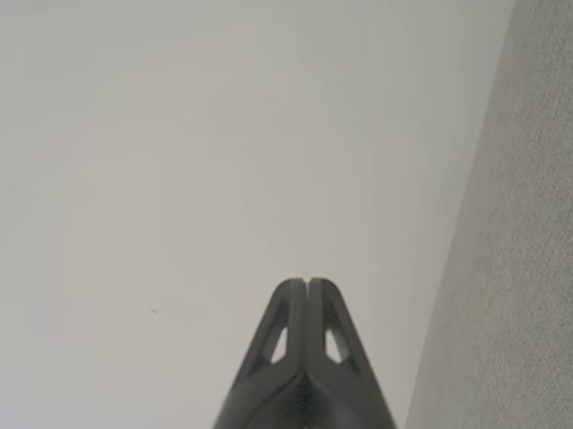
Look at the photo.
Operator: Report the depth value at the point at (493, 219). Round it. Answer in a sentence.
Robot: The point at (493, 219) lies at roughly 32 centimetres from the camera.
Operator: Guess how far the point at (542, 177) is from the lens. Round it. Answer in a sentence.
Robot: The point at (542, 177) is at a depth of 25 centimetres.
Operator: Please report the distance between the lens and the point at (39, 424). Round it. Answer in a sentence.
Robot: In this image, the depth of the point at (39, 424) is roughly 70 centimetres.
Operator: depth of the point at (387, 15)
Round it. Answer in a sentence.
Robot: The point at (387, 15) sits 49 centimetres from the camera.
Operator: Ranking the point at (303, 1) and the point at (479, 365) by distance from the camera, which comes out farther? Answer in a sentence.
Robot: Given the point at (303, 1) and the point at (479, 365), the farther one from the lens is the point at (303, 1).
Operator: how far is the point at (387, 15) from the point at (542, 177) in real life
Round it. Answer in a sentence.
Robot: Going straight from the point at (542, 177) to the point at (387, 15) covers 30 centimetres.
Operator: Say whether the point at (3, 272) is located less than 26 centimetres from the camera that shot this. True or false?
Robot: false
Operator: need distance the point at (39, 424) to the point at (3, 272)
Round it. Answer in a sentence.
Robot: The point at (3, 272) lies at a distance from the point at (39, 424) of about 25 centimetres.
